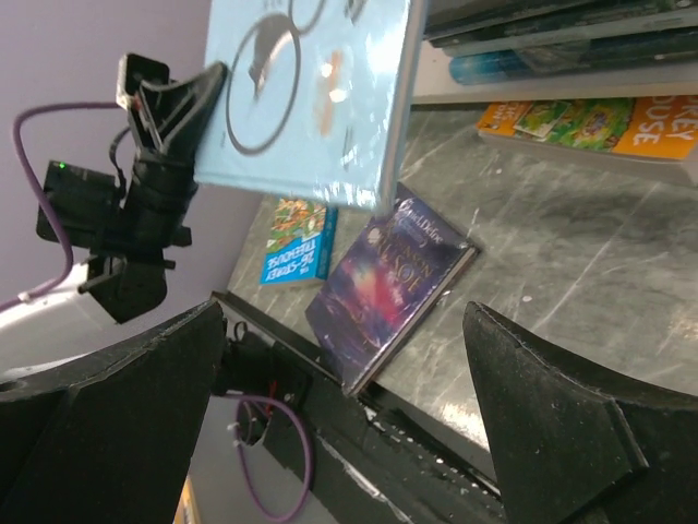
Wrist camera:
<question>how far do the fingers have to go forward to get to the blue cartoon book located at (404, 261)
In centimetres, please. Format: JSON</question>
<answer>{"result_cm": 22.1}</answer>
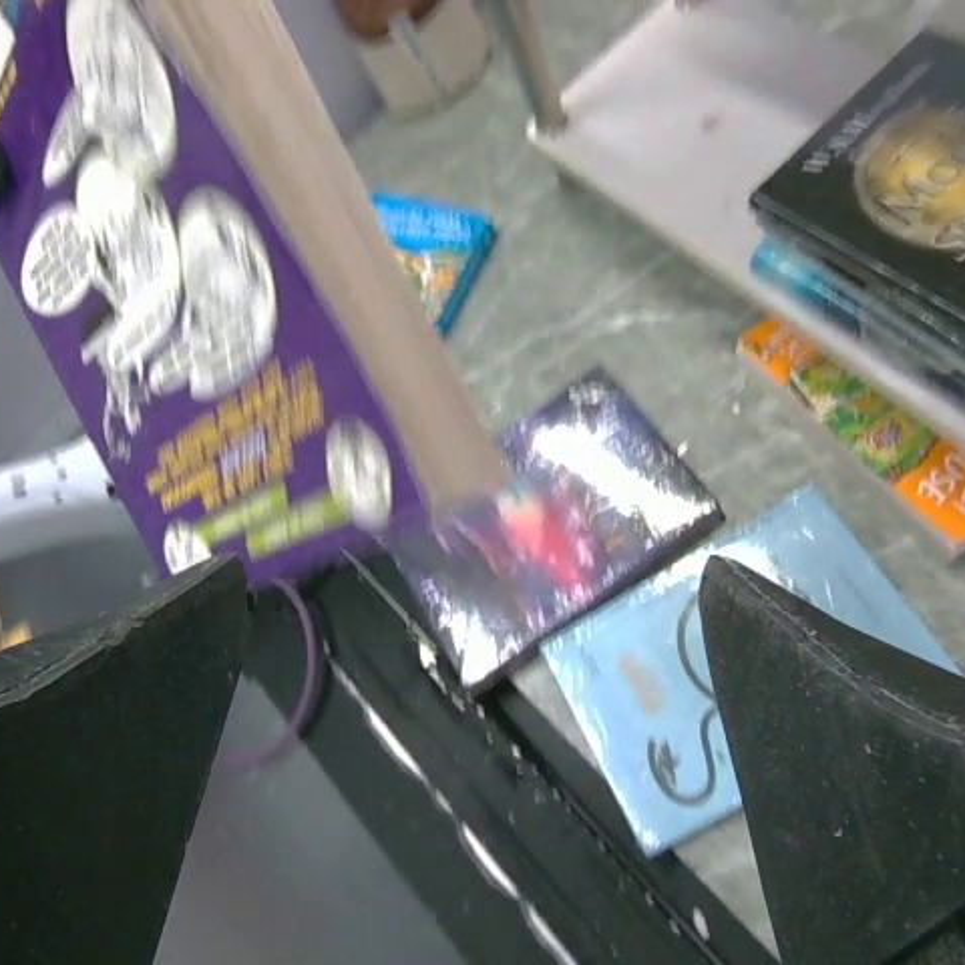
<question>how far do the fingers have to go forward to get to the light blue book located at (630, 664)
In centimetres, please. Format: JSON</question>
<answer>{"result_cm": 16.1}</answer>
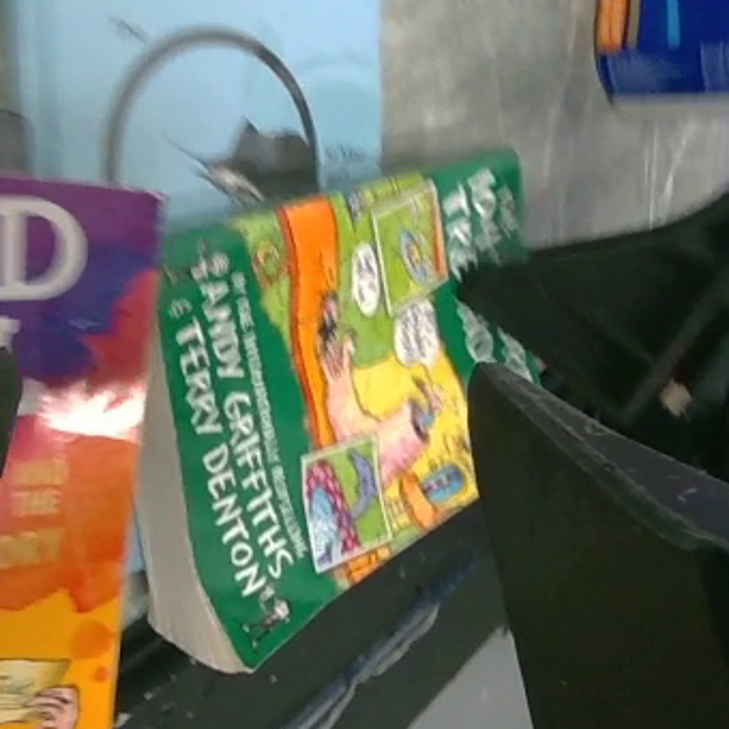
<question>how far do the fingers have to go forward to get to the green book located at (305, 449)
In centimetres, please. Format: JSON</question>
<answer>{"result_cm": 5.0}</answer>
